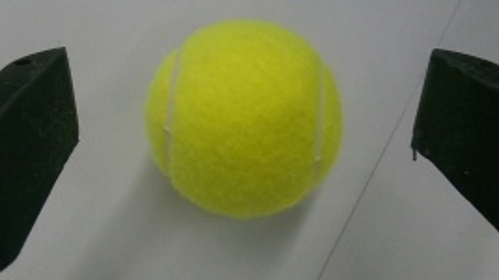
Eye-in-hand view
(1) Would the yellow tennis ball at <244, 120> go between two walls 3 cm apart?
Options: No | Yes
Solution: No
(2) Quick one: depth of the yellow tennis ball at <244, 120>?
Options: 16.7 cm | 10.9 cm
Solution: 10.9 cm
